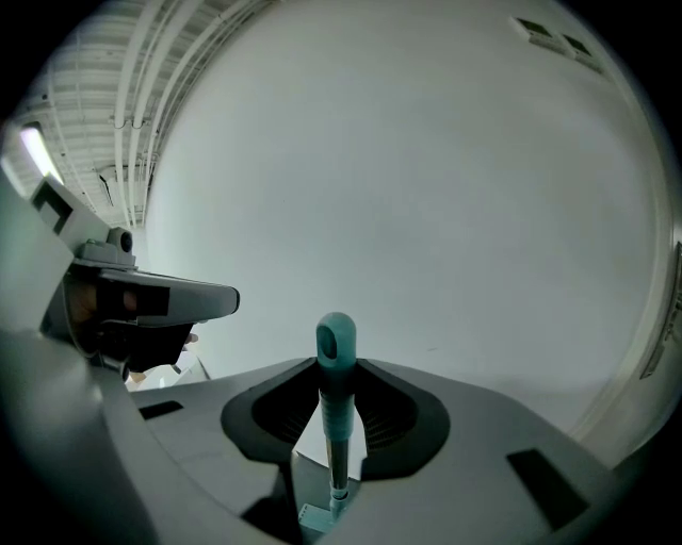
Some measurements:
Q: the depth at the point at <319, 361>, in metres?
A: approximately 0.10 m
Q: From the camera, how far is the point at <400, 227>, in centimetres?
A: approximately 19 cm
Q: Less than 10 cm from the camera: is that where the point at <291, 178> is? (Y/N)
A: N
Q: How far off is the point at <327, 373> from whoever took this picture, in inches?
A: approximately 4 in
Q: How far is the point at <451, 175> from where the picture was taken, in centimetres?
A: approximately 14 cm
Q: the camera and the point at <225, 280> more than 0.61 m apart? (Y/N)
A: N
